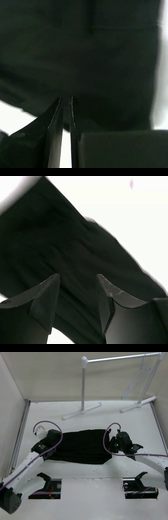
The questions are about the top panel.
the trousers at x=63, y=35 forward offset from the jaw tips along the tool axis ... 0.098 m
